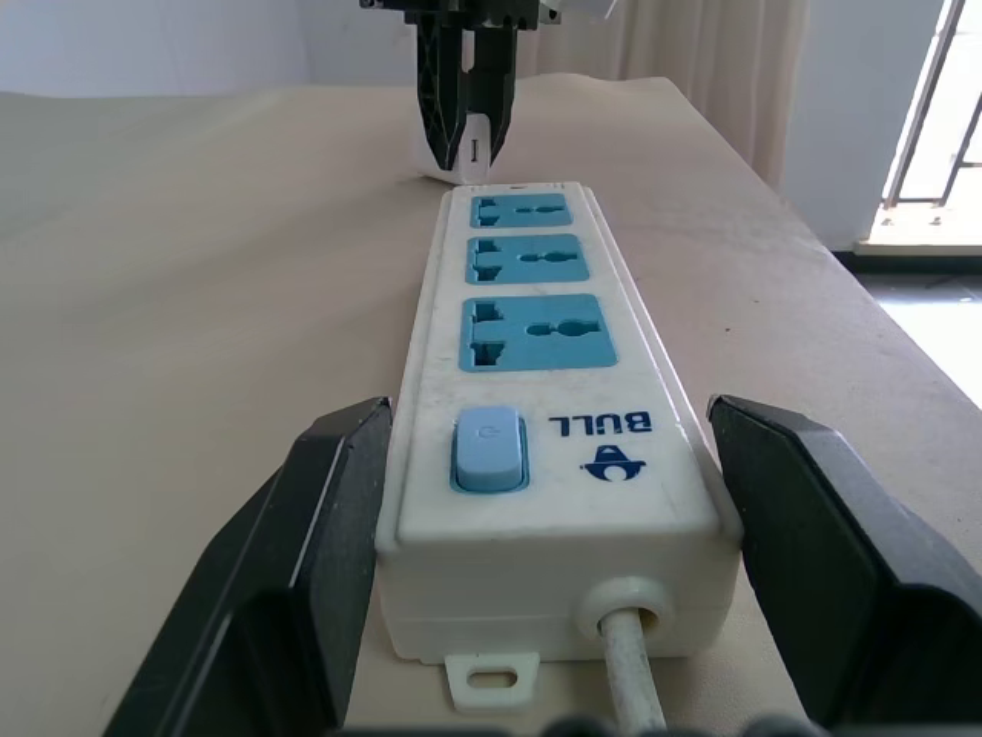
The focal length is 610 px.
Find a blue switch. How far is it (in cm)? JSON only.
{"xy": [491, 450], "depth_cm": 9.8}
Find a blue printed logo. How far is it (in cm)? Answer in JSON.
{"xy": [614, 453], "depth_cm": 10.2}
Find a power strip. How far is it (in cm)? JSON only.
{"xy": [545, 459], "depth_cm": 10.1}
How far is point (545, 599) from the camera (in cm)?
9.5
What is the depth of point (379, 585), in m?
0.093
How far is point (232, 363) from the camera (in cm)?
19.2
